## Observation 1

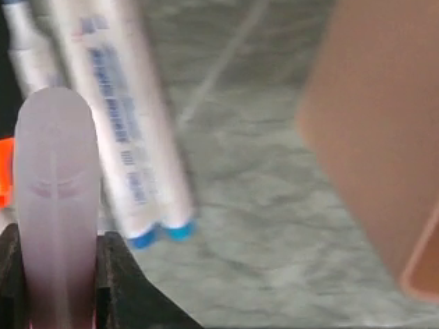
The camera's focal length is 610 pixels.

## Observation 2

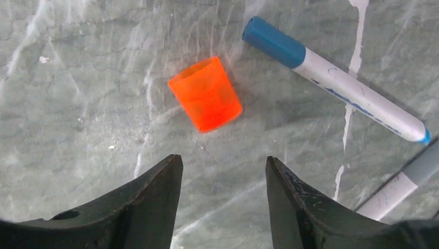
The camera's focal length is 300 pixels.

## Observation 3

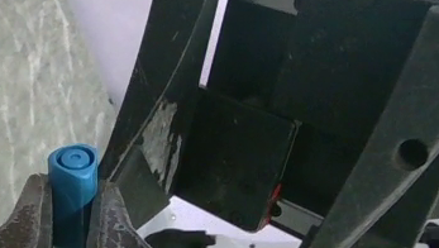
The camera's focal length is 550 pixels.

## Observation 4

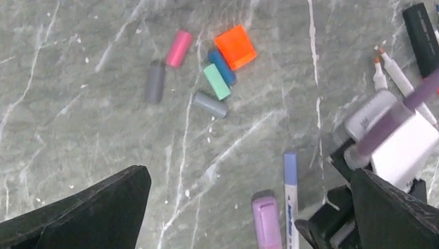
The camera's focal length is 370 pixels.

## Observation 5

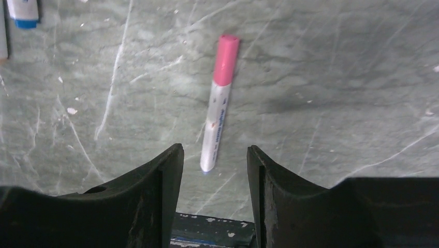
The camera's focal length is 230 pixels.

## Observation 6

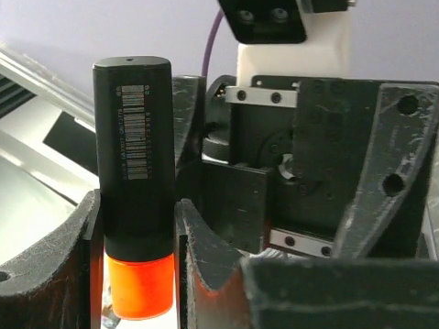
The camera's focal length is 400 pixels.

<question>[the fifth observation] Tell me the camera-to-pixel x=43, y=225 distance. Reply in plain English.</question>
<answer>I'd say 41 mm.</answer>
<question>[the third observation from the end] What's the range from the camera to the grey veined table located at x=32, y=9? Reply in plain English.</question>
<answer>Somewhere near 297 mm.</answer>
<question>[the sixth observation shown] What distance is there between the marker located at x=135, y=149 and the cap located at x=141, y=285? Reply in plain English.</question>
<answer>Somewhere around 56 mm.</answer>
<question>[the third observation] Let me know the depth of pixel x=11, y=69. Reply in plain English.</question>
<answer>About 540 mm.</answer>
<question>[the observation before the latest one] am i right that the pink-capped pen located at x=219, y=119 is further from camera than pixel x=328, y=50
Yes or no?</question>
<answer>Yes</answer>
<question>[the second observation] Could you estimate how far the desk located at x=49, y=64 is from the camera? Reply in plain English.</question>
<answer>Estimated at 148 mm.</answer>
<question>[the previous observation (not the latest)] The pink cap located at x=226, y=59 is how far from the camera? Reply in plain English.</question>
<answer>I'd estimate 140 mm.</answer>
